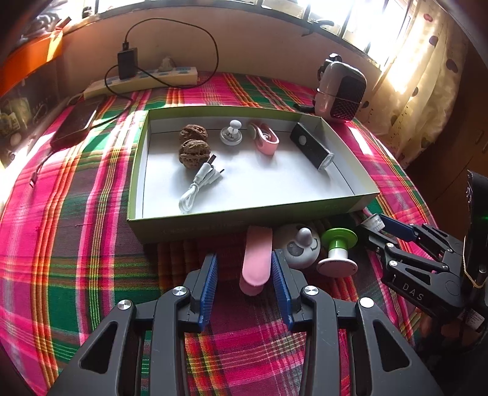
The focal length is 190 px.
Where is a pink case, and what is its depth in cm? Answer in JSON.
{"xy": [256, 261], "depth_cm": 11.8}
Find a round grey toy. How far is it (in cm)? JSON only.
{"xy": [297, 245], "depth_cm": 13.1}
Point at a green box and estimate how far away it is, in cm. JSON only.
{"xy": [244, 222], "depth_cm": 13.5}
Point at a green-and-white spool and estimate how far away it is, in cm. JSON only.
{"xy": [337, 252], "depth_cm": 13.0}
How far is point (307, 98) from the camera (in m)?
0.408
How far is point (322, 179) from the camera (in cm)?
21.2
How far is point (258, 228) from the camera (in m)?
0.135
